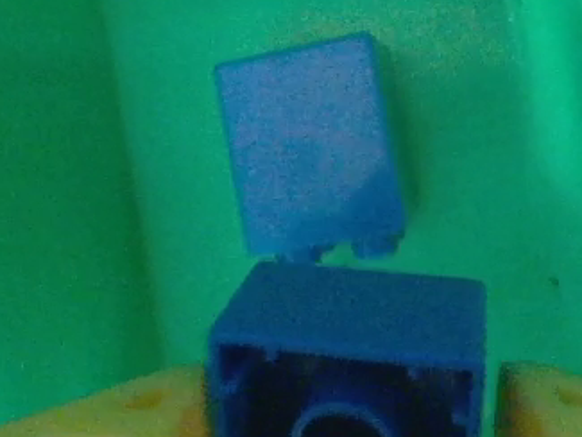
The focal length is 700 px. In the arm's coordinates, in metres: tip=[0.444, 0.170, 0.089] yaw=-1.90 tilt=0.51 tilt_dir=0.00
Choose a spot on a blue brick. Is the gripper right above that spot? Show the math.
Blue brick: at (346, 373)
Going straight down, the gripper lands at: (356, 398)
Gap right in the image ≈ -0.001 m
Gap up in the image ≈ 0.005 m
Image right, in the arm's axes = (cos(yaw), sin(yaw)) = (cos(-1.90), sin(-1.90)) = (-0.323, -0.946)
Image up, in the arm's axes = (-sin(yaw), cos(yaw)) = (0.946, -0.323)
Move = gap right × image right + gap up × image up = -0.001 × (-0.323, -0.946) + 0.005 × (0.946, -0.323) = (0.005, -0.001) m
Target = tip + move = (0.444, 0.170) + (0.005, -0.001) = (0.449, 0.169) m
Distance to move = √(0.005² + (-0.001)²) = 0.005 m
Lined up (within 0.02 m)? 0.005 < 0.02, so yes
